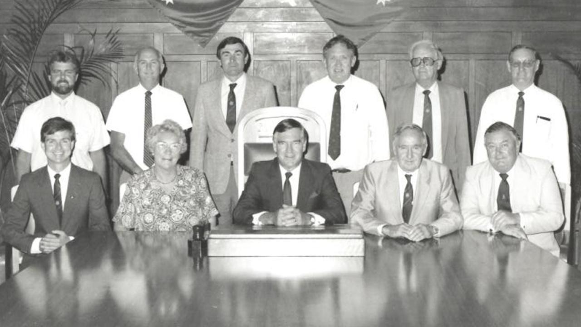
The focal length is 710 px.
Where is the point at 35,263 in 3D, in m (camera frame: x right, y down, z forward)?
(-0.94, 0.37, 2.61)

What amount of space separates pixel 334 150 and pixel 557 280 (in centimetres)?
265

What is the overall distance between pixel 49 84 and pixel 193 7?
57.1 inches

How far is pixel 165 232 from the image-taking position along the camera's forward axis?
335 cm

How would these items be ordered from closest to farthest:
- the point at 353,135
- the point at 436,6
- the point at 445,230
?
the point at 445,230, the point at 353,135, the point at 436,6

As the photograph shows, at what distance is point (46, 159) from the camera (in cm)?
473

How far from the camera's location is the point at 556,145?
467cm

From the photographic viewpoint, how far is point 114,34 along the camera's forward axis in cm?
602

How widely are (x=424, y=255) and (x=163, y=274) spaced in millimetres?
1022

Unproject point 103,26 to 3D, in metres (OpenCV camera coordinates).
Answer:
(-1.63, -1.20, 6.15)

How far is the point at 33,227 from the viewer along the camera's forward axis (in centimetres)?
386

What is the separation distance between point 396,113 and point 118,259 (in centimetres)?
280

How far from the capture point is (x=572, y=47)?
20.1 ft

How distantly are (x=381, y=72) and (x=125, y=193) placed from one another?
3.13m

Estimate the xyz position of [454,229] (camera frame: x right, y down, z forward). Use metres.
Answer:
(0.78, 0.31, 3.36)

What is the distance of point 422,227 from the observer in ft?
10.2

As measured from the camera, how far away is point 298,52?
6.21 m

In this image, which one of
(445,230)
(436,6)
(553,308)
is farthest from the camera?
(436,6)

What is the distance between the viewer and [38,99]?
6.12 meters

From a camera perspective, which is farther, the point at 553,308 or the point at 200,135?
the point at 200,135

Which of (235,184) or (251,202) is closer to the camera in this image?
(251,202)

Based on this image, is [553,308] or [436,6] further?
[436,6]

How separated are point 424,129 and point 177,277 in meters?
2.92
